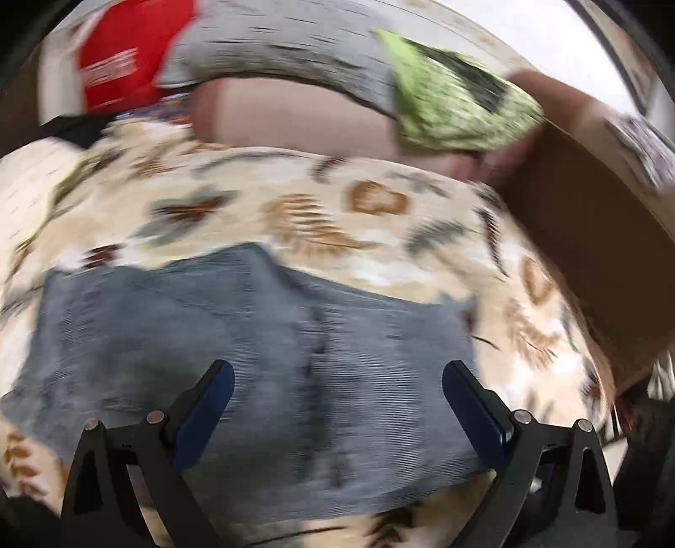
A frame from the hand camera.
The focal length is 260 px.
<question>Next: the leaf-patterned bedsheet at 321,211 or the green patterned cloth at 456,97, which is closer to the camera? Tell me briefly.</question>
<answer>The leaf-patterned bedsheet.</answer>
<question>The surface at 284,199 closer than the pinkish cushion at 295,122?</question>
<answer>Yes.</answer>
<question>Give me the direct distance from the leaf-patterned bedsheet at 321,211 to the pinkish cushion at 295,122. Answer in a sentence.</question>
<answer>It's about 0.303 meters.</answer>
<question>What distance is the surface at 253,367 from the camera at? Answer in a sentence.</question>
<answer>Its depth is about 0.197 meters.</answer>
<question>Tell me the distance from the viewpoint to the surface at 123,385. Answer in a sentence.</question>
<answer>The depth is 0.137 meters.</answer>
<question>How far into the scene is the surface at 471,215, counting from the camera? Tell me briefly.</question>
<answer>Maybe 0.498 meters.</answer>
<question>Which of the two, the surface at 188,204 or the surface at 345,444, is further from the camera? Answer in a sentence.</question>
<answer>I'd go with the surface at 188,204.</answer>
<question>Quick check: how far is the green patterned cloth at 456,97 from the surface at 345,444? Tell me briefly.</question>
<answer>Straight line: 0.672 meters.</answer>
